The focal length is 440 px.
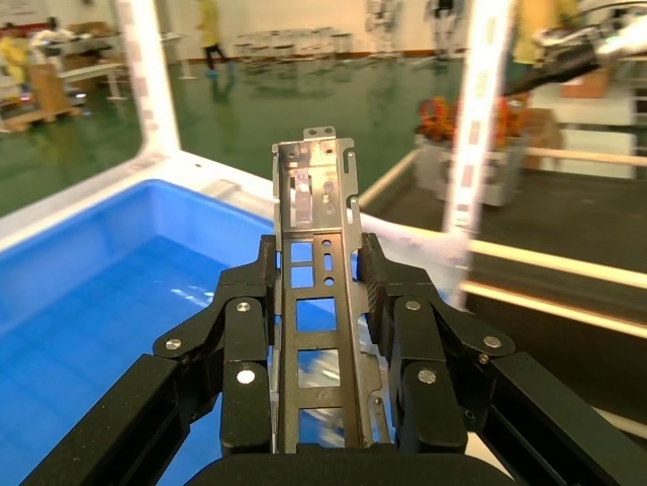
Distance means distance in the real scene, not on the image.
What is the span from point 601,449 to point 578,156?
1.71m

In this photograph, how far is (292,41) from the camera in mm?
5650

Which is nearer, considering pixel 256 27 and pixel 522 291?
pixel 522 291

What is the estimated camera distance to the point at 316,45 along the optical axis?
5.61m

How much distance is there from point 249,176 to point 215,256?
0.21 metres

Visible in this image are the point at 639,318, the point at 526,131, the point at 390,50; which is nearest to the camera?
the point at 639,318

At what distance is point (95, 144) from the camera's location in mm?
4159

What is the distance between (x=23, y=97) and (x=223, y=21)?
8.615 feet

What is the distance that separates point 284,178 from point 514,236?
3.530 ft

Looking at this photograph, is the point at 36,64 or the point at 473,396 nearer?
the point at 473,396

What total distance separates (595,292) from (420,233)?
59.1 cm

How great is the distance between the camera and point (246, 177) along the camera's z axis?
669mm

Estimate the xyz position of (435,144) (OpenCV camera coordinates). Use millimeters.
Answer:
(335, -298, 1359)

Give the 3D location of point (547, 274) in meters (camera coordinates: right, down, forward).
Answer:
(0.488, 0.070, 0.993)

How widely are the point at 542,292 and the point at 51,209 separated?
3.111ft

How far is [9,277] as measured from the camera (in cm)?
37.5

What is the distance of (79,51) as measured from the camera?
16.836 feet

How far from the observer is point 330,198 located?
0.580ft

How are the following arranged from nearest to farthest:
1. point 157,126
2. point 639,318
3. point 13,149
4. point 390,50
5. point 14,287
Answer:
point 14,287 < point 157,126 < point 639,318 < point 13,149 < point 390,50

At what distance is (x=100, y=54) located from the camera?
5326 millimetres

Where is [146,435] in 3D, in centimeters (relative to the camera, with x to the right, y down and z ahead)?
(-3.8, 4.1, 9.0)

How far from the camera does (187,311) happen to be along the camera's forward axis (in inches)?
16.95

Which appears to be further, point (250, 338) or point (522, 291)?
point (522, 291)
